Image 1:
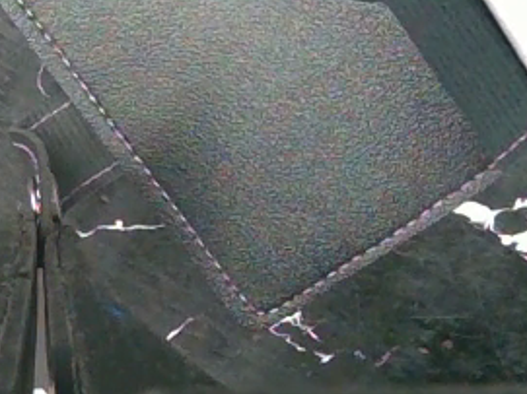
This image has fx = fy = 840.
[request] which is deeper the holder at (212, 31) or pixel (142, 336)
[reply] The holder at (212, 31)
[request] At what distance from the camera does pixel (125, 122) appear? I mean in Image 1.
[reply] 175 mm
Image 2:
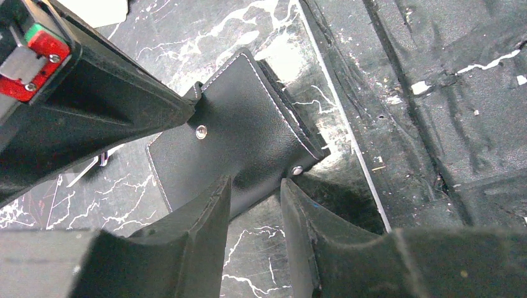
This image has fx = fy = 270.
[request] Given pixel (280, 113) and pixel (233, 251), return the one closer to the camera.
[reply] Pixel (280, 113)
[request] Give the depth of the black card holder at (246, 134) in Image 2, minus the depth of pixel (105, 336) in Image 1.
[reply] 52 mm
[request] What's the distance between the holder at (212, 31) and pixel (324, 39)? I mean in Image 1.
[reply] 21 mm
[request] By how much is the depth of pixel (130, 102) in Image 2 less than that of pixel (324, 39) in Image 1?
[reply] 46 mm
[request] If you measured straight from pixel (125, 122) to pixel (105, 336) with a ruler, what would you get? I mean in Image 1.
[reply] 91 mm
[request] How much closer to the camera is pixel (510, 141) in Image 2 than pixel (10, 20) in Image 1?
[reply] 55 mm
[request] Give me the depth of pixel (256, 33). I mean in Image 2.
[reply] 167 mm
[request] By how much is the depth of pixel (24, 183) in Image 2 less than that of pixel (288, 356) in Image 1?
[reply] 94 mm
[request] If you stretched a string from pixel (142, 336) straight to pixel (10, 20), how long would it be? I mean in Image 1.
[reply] 105 mm
